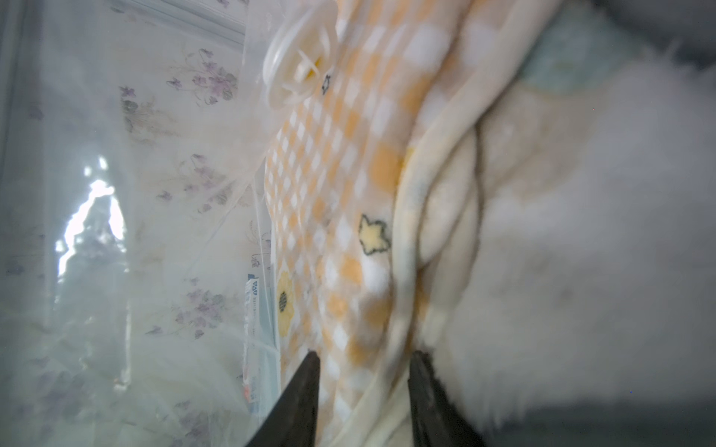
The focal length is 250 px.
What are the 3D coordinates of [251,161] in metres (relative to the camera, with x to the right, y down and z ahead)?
(-0.243, -0.129, 0.565)

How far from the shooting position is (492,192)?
0.07 metres

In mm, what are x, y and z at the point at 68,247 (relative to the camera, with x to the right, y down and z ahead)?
(-468, 37, 403)

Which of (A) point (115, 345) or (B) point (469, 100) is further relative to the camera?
(A) point (115, 345)

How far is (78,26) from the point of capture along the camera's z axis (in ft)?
1.42

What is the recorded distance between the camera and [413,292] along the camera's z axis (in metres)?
0.09

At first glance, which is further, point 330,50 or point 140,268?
point 140,268

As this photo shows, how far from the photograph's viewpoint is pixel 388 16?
0.350 ft

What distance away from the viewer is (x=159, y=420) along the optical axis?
440mm

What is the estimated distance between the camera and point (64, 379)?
387 mm

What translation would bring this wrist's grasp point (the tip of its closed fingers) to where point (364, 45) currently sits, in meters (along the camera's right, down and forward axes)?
(0.002, -0.132, 0.028)

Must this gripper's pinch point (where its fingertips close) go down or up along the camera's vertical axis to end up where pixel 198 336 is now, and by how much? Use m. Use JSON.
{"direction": "down", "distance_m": 0.154}

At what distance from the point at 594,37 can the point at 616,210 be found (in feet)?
0.12

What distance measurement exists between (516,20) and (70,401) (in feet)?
2.17

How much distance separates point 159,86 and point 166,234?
0.27m

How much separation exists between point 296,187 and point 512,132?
0.17 meters

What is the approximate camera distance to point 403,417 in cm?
10.1

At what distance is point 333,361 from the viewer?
0.379ft

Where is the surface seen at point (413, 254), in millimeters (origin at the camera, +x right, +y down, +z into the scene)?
(18, 10, 84)

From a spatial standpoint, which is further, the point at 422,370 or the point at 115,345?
the point at 115,345

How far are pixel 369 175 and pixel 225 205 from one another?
0.52 meters

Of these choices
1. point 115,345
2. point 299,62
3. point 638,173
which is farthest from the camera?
point 115,345

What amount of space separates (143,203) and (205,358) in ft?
0.97

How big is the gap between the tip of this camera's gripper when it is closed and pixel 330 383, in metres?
0.03

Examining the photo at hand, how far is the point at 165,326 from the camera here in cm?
45.7

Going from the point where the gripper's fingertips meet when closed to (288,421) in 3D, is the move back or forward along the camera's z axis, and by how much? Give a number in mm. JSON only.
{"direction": "back", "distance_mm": 33}

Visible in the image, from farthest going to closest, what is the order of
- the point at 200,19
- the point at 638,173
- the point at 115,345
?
the point at 200,19, the point at 115,345, the point at 638,173
